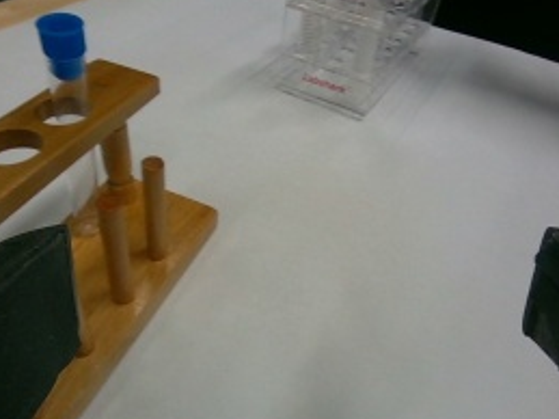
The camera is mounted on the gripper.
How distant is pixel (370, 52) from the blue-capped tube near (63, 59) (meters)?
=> About 0.241 meters.
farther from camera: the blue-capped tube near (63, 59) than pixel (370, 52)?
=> No.
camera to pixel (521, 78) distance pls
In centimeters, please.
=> About 47.1 centimeters.
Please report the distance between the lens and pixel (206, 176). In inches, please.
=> About 11.9 inches.
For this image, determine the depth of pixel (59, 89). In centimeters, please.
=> About 17.4 centimeters.
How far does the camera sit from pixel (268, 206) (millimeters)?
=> About 290 millimeters.
